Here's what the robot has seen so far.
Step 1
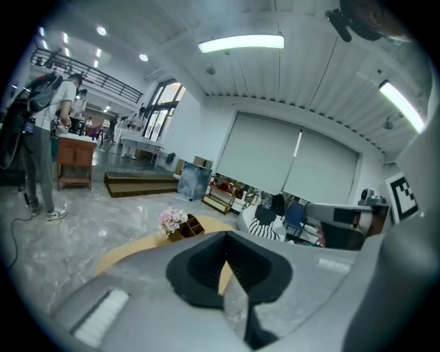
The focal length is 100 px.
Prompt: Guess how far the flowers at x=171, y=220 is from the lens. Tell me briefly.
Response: I'd say 0.47 metres.

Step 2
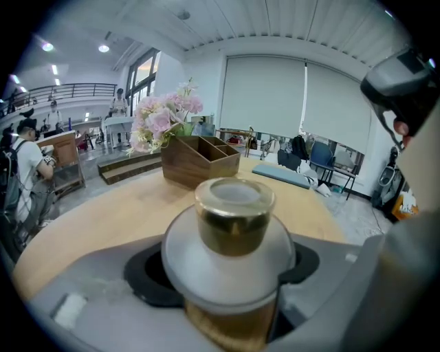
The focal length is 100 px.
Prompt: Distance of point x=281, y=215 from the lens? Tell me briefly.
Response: Point x=281, y=215 sits about 0.17 metres away.

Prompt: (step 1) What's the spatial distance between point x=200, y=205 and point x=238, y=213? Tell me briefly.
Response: Around 0.89 metres, point to point.

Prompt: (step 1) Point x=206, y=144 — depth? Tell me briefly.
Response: 2.67 metres.

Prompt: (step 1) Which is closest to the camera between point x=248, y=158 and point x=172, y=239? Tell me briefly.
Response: Point x=172, y=239 is closer to the camera.

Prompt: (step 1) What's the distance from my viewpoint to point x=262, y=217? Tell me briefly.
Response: 1.86 metres or so.

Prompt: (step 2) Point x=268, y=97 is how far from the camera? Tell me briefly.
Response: The depth is 1.62 metres.

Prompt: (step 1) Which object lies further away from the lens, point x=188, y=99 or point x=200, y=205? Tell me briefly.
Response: Point x=188, y=99 sits farther back.

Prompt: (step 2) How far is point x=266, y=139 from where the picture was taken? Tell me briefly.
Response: About 1.94 metres.

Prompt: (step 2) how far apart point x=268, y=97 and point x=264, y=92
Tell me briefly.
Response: My estimate is 0.13 metres.

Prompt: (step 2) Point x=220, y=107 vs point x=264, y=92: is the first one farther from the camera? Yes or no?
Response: yes

